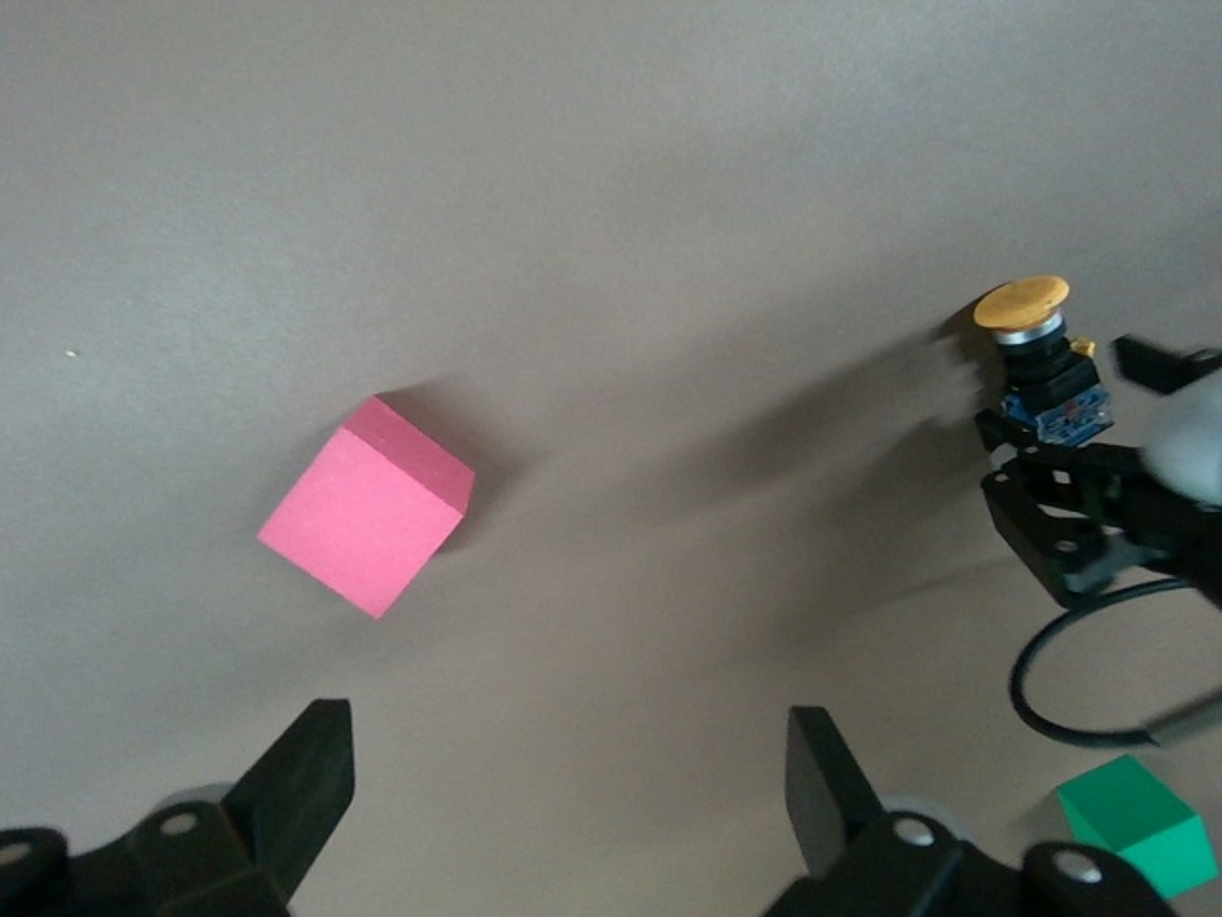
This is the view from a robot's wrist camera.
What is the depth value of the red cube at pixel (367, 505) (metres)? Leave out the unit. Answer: 0.293
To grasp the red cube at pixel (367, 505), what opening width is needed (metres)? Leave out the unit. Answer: 0.059
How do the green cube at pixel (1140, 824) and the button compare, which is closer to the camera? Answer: button
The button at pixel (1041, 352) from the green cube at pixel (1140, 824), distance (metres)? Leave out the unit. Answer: 0.278
